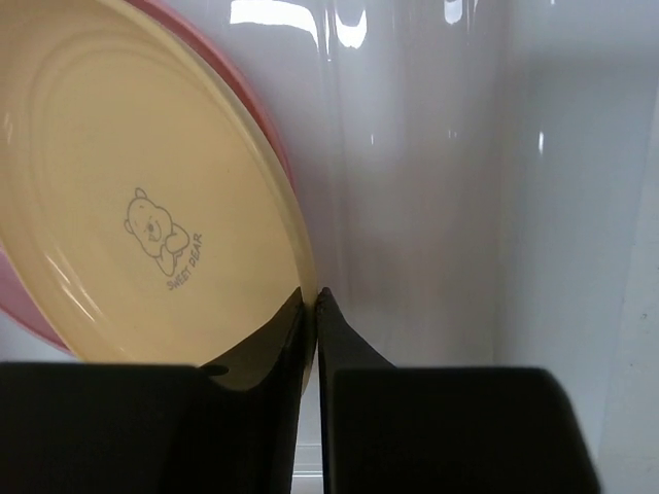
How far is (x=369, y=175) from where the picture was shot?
0.688 ft

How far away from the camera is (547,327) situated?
0.23m

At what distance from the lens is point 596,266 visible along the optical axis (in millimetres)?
216

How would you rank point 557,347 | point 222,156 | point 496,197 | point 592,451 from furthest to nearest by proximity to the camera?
point 592,451 > point 557,347 > point 496,197 > point 222,156

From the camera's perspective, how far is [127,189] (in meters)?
0.18

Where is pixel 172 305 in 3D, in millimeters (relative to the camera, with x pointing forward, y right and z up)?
(193, -76, -25)

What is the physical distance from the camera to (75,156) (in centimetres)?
18.0

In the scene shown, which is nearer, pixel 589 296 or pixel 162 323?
pixel 162 323

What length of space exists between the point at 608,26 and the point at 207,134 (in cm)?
18.2

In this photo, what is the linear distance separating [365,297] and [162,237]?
0.12 metres

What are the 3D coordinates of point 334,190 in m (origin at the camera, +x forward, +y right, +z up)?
(0.215, 0.002, 0.033)

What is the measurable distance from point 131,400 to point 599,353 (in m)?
0.27

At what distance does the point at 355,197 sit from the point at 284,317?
0.12m

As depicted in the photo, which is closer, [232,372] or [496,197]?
[232,372]

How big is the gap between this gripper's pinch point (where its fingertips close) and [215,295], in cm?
5.4

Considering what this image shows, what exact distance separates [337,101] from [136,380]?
0.616 ft

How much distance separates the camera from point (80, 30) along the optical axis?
0.484ft

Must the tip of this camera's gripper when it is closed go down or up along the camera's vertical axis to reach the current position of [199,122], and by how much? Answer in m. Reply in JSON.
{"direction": "up", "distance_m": 0.065}

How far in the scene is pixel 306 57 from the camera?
0.19m

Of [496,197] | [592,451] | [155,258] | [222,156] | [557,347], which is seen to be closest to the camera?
[222,156]

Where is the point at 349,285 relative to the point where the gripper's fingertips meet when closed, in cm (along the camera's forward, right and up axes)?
(8.3, 1.8, -0.2)

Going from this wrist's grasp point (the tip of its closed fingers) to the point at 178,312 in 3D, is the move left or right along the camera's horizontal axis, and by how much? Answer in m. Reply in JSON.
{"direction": "left", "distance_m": 0.066}

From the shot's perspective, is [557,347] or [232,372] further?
[557,347]

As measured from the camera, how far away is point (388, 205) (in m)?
0.21

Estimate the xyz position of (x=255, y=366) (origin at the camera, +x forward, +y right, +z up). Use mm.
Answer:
(77, -14, -22)

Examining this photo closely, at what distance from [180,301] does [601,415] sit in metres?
0.26

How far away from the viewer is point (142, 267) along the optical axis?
0.19 meters
